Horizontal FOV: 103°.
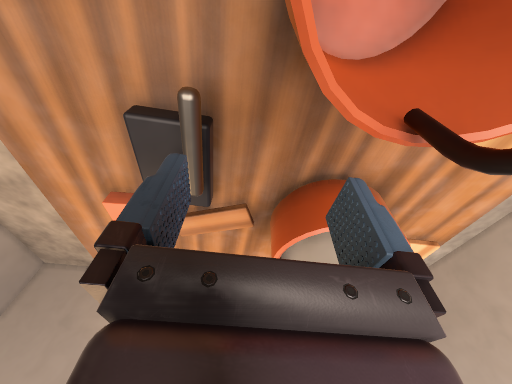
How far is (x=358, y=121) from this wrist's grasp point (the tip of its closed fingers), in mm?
64

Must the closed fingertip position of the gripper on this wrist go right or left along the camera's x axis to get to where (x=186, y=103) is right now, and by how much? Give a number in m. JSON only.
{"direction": "left", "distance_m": 0.066}

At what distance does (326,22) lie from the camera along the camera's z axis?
17.0 cm

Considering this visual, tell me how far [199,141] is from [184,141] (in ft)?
0.048

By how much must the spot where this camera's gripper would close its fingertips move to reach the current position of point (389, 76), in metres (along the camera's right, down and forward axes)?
(0.093, -0.083, 0.019)

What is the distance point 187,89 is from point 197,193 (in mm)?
120

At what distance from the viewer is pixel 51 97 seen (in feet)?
0.739

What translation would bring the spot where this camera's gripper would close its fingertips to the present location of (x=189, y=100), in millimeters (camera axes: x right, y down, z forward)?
(-63, -78, 46)

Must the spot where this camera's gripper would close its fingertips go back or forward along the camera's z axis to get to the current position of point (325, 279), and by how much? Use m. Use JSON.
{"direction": "back", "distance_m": 0.067}

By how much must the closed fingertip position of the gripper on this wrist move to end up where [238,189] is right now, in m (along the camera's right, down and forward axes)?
(-0.032, -0.002, 0.180)

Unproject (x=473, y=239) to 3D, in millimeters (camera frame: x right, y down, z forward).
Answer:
(1756, 383, 1647)

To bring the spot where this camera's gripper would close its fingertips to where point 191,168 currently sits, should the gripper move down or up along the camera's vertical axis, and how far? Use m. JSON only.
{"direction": "up", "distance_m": 0.024}

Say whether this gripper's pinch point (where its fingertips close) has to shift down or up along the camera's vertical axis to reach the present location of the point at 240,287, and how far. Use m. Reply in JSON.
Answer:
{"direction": "down", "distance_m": 0.029}

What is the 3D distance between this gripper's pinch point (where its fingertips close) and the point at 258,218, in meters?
0.231

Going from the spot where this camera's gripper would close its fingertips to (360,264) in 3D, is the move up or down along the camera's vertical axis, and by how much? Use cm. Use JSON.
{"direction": "down", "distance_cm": 3.7}

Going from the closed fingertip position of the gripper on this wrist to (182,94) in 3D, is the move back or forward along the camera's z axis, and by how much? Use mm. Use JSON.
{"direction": "forward", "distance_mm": 44}

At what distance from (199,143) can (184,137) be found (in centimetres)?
1.6

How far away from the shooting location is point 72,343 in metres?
1.711

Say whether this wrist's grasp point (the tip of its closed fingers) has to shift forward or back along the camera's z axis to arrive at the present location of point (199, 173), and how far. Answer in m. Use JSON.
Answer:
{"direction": "forward", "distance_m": 0.104}

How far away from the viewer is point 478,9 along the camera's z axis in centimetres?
13.4
